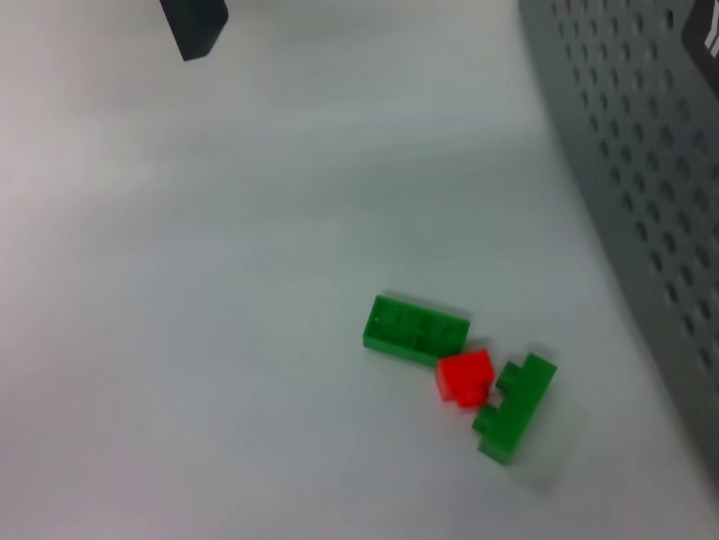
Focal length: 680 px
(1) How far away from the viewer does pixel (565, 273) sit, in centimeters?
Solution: 23.5 centimetres
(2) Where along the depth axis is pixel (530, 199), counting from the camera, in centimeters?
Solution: 24.9 centimetres
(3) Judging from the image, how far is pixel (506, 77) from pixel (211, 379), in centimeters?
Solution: 16.5 centimetres
